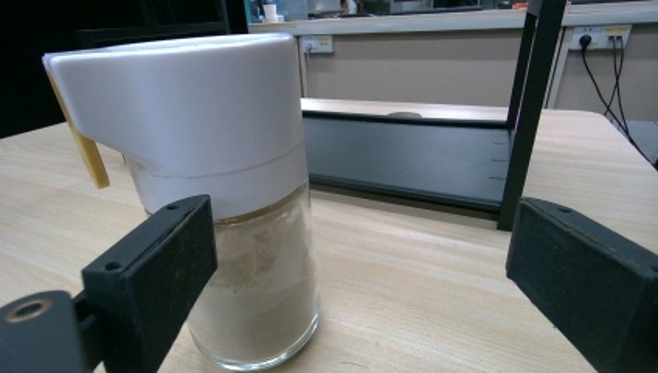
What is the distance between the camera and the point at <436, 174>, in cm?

About 35.3 cm

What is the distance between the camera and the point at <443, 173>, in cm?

About 35.8 cm

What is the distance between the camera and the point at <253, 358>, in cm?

About 16.8 cm

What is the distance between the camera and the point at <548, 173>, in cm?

About 36.8 cm

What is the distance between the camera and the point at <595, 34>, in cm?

About 122.1 cm

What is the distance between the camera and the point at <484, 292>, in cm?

About 21.8 cm

